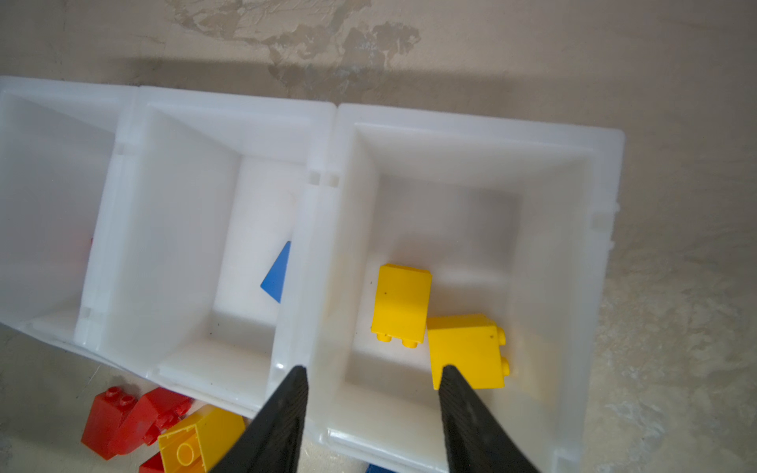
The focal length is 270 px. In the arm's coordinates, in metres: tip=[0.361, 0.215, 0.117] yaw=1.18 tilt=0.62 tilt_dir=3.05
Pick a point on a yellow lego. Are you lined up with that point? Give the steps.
Yellow lego: pixel (403, 286)
Spot straight below the gripper: (394, 337)
Error right in the image ≈ 0.006 m
Error up in the image ≈ 0.028 m
Image right, in the arm's axes = (cos(yaw), sin(yaw)) = (cos(1.18), sin(1.18)) = (0.381, 0.925)
Image up, in the arm's axes = (-sin(yaw), cos(yaw)) = (-0.925, 0.381)
Move = error right * image right + error up * image up = 0.006 * (0.381, 0.925) + 0.028 * (-0.925, 0.381) = (-0.024, 0.016) m
New position = tip + move = (0.361, 0.215) + (-0.024, 0.016) = (0.337, 0.231) m
Length of the move = sqrt((-0.024)^2 + 0.016^2) = 0.029 m
Lined up (within 0.02 m)? 0.029 >= 0.02, so no
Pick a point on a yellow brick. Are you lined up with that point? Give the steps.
Yellow brick: pixel (198, 440)
Spot straight below the gripper: (394, 337)
Error right in the image ≈ -0.129 m
Error up in the image ≈ -0.065 m
Image right, in the arm's axes = (cos(yaw), sin(yaw)) = (cos(1.18), sin(1.18)) = (0.381, 0.925)
Image up, in the arm's axes = (-sin(yaw), cos(yaw)) = (-0.925, 0.381)
Move = error right * image right + error up * image up = -0.129 * (0.381, 0.925) + (-0.065) * (-0.925, 0.381) = (0.011, -0.144) m
New position = tip + move = (0.361, 0.215) + (0.011, -0.144) = (0.372, 0.071) m
Length of the move = sqrt(0.011^2 + (-0.144)^2) = 0.144 m
Lined up (within 0.02 m)? 0.144 >= 0.02, so no
